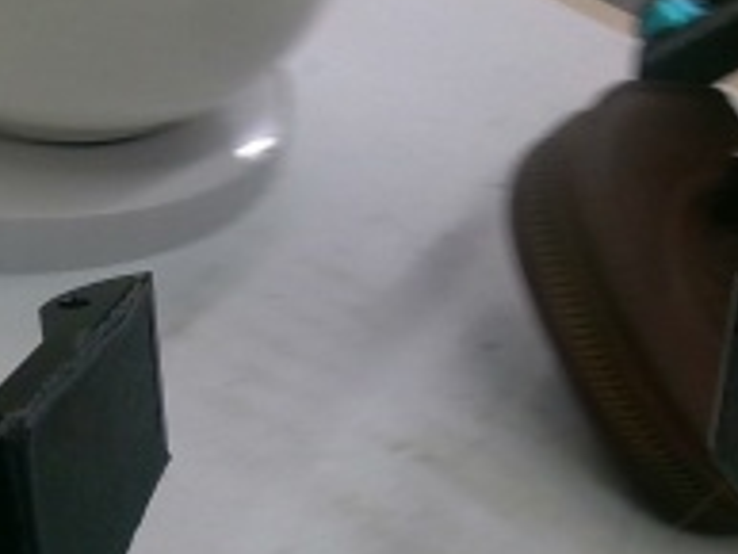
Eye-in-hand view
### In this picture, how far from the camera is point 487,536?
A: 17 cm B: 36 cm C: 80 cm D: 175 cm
A: 17 cm

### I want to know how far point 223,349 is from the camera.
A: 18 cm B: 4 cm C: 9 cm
A: 18 cm

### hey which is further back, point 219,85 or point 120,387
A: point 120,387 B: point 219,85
B: point 219,85

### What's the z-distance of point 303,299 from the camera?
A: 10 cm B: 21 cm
B: 21 cm

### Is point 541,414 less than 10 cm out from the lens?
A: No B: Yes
A: No

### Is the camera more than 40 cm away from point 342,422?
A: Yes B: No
B: No

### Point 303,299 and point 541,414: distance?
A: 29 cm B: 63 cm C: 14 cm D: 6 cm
D: 6 cm

